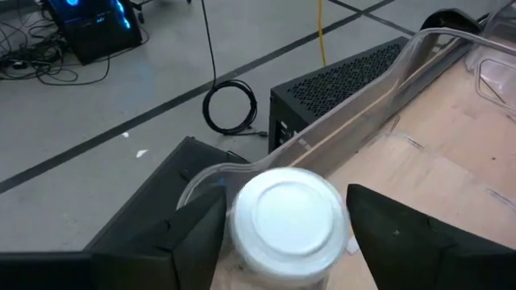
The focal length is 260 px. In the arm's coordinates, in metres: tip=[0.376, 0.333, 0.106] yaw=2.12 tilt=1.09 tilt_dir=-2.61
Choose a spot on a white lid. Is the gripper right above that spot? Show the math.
White lid: at (289, 213)
Spot straight below the gripper: (284, 193)
Gap right in the image ≈ 0.000 m
Gap up in the image ≈ -0.013 m
Image right, in the arm's axes = (cos(yaw), sin(yaw)) = (cos(2.12), sin(2.12)) = (-0.522, 0.853)
Image up, in the arm's axes = (-sin(yaw), cos(yaw)) = (-0.853, -0.522)
Move = gap right × image right + gap up × image up = 0.000 × (-0.522, 0.853) + (-0.013) × (-0.853, -0.522) = (0.011, 0.007) m
New position = tip + move = (0.376, 0.333) + (0.011, 0.007) = (0.387, 0.340) m
Length of the move = √(0.011² + 0.007²) = 0.013 m
Lined up (within 0.02 m)? 0.013 < 0.02, so yes
